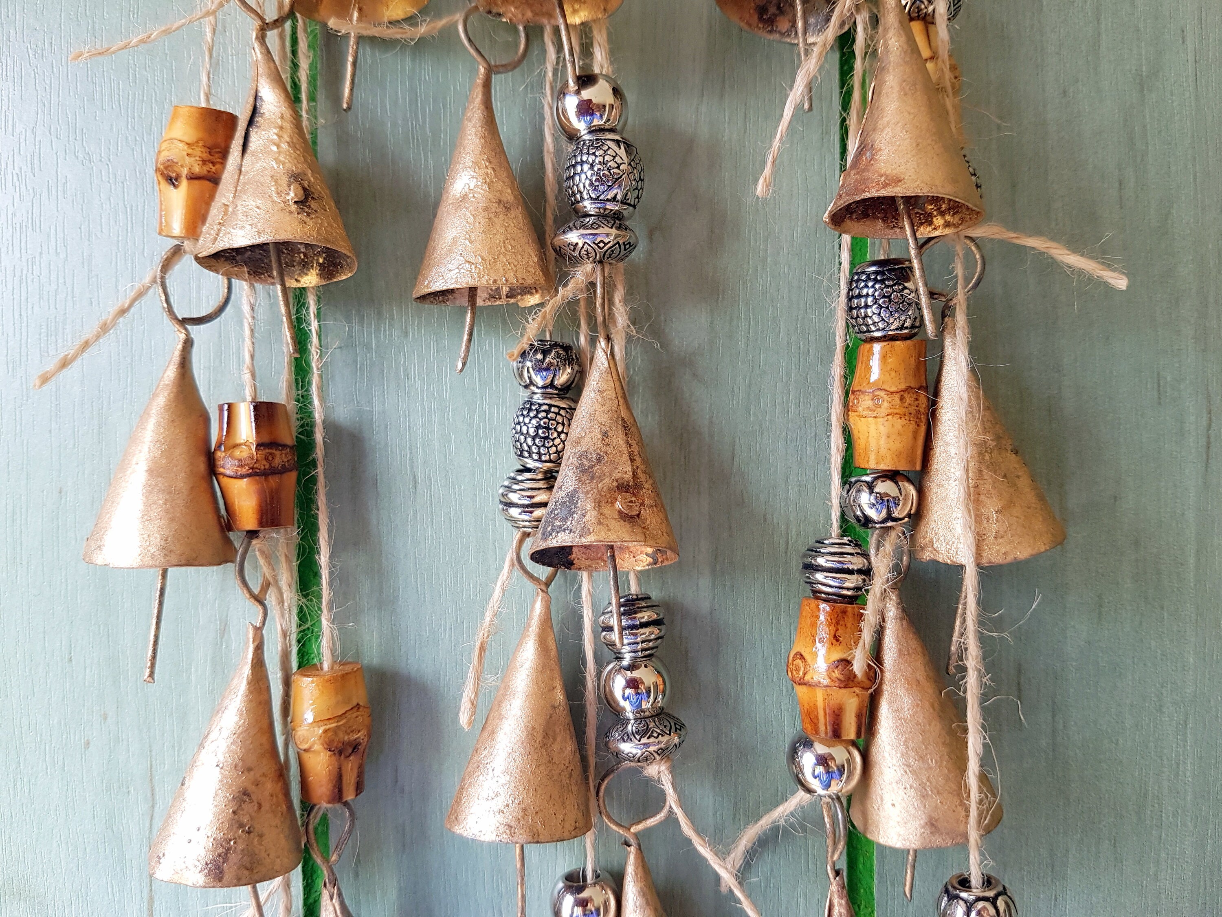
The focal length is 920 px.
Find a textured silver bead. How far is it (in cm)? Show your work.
Location: (595, 241)
Edges: (551, 242), (636, 239)
Apparent size = √((636 − 551)² + (242 − 239)²) = 85 px
True size ≈ 1.6 cm
Distance = focal length × true size / apparent size = 920 × 1.6 / 85 = 17.3 cm
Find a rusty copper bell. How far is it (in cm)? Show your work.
Location: (232, 794)
Edges: (213, 887), (262, 632)
Apparent size = √((262 − 213)² + (887 − 632)²) = 260 px
True size ≈ 4.8 cm
Distance = focal length × true size / apparent size = 920 × 4.8 / 260 = 17.0 cm
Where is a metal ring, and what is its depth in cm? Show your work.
Location: (169, 306)
Edges: (161, 256), (208, 322)
Apparent size = √((208 − 161)² + (322 − 256)²) = 81 px
True size ≈ 1.6 cm
Distance = focal length × true size / apparent size = 920 × 1.6 / 81 = 18.2 cm
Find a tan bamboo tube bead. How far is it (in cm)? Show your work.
Location: (830, 671)
Edges: (823, 602), (836, 737)
Apparent size = √((836 − 823)² + (737 − 602)²) = 136 px
True size ≈ 2.6 cm
Distance = focal length × true size / apparent size = 920 × 2.6 / 136 = 17.6 cm
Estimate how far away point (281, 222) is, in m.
0.163
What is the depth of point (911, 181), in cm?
15.9
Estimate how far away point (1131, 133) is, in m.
0.206
